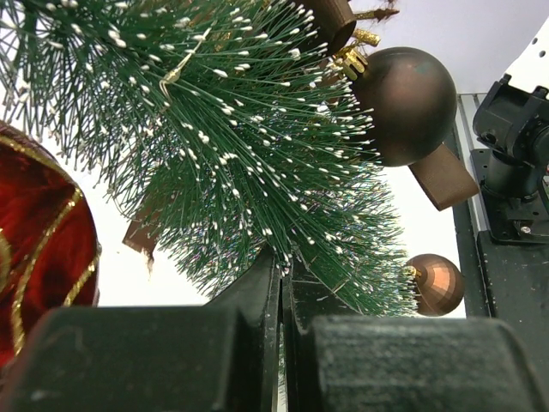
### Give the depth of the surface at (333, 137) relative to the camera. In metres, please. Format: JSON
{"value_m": 0.119}

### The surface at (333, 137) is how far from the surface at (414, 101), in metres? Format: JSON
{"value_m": 0.038}

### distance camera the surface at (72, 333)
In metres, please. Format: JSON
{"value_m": 0.033}

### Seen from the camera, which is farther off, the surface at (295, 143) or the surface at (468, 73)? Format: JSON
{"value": "surface at (468, 73)"}

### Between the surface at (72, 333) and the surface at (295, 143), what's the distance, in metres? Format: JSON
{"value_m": 0.090}

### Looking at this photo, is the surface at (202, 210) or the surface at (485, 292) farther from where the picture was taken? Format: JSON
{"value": "surface at (485, 292)"}

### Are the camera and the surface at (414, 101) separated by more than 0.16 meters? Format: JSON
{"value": false}

